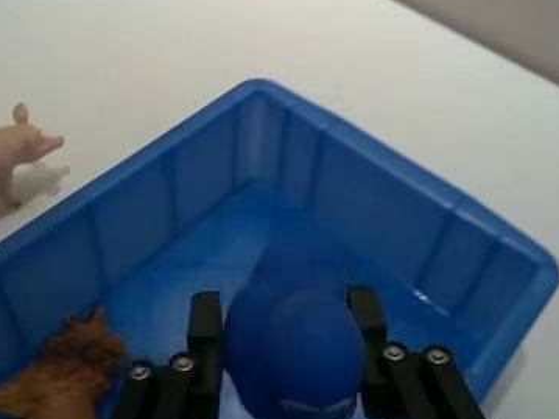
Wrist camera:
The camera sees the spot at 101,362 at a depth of 268 mm.
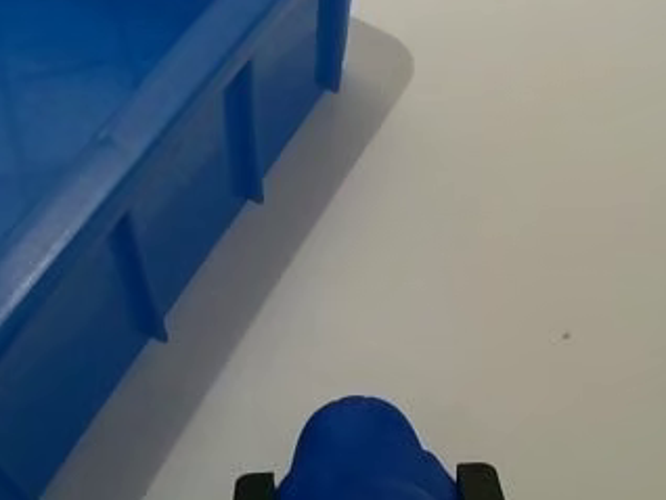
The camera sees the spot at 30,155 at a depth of 227 mm.
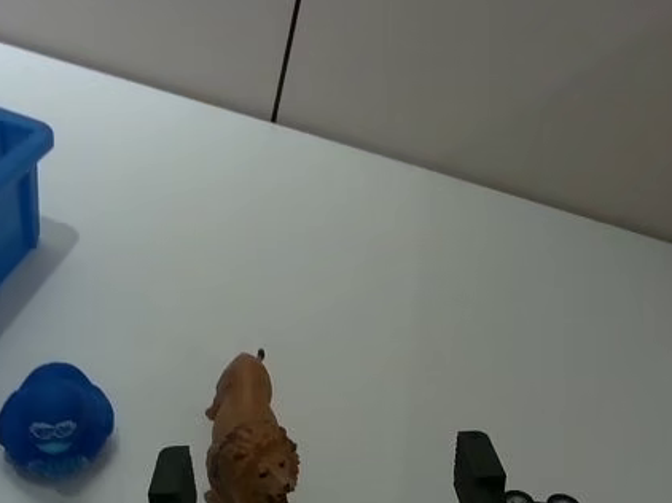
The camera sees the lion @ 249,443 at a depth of 217 mm.
